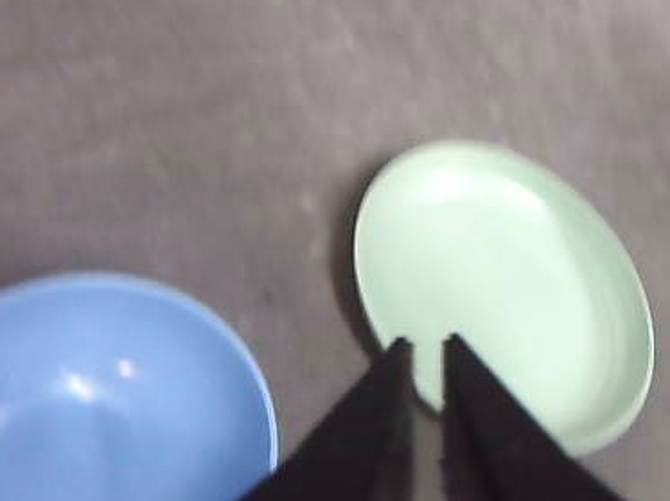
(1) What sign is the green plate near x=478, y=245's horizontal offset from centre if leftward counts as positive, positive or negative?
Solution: negative
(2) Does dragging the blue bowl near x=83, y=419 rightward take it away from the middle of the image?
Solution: no
